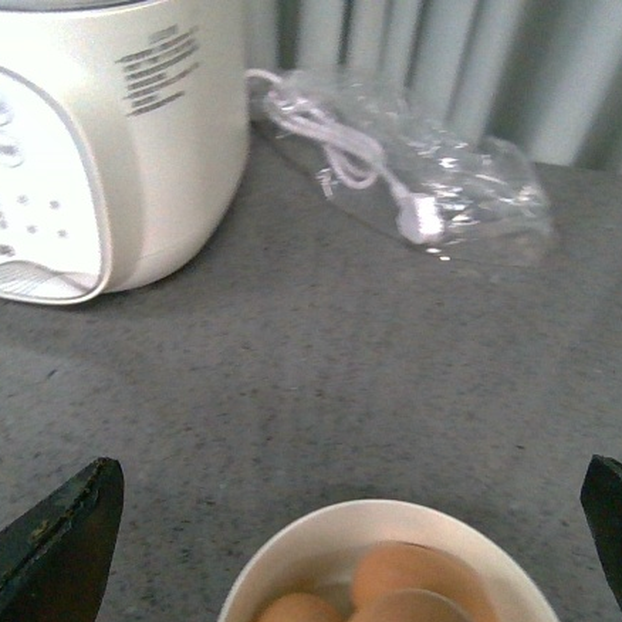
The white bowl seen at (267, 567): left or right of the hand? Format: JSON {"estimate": "left"}
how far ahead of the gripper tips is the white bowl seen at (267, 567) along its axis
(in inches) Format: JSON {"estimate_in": 2.2}
